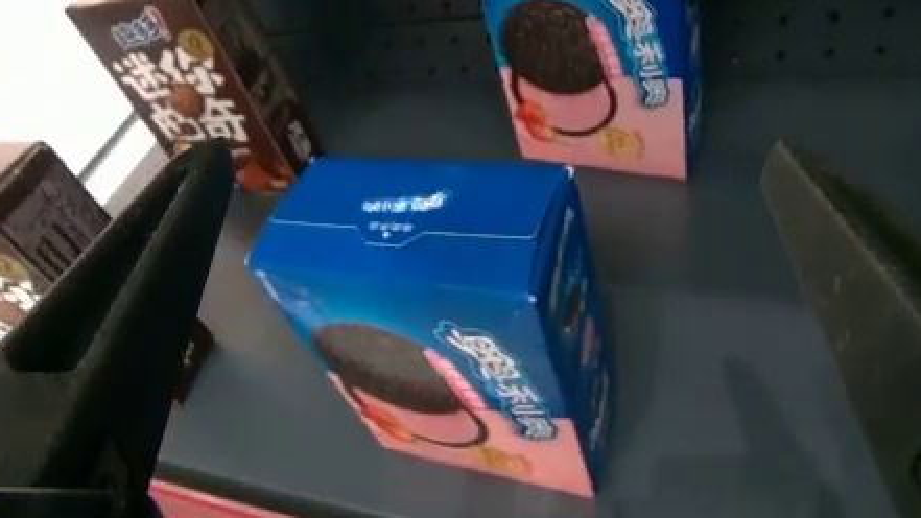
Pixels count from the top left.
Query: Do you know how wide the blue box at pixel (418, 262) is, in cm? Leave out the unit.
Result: 11.2
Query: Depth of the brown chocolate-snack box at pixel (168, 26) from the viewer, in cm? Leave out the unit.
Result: 37.6
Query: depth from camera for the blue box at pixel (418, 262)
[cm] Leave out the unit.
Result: 19.6
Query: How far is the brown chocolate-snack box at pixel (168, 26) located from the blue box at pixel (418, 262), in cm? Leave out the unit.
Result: 25.8
